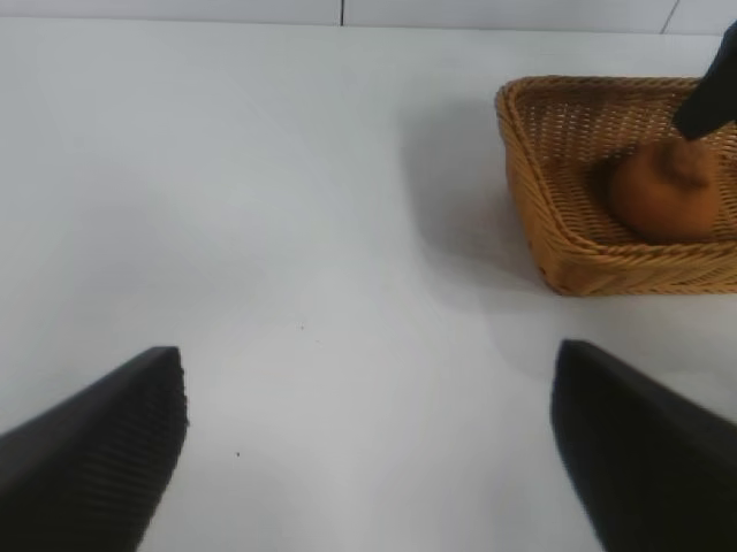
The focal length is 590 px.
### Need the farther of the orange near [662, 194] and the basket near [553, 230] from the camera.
That would be the orange.

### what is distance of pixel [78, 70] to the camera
About 55.8 cm from the camera.

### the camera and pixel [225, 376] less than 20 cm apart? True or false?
false

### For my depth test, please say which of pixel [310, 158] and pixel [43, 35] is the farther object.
Pixel [43, 35] is the farther one.

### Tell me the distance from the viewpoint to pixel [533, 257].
That's 43.2 cm.

